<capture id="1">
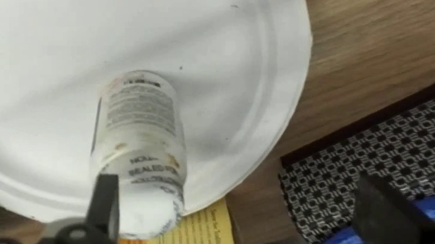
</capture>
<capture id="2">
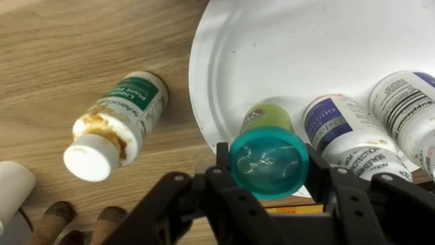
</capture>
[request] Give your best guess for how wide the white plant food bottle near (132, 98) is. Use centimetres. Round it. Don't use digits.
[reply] Four centimetres
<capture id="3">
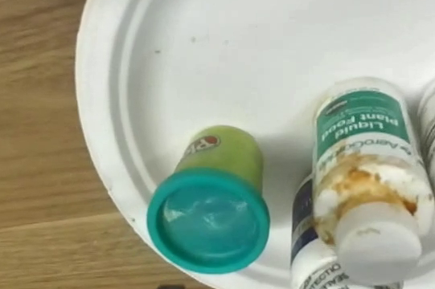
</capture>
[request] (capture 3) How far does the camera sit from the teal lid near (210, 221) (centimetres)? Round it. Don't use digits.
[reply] Twenty-four centimetres
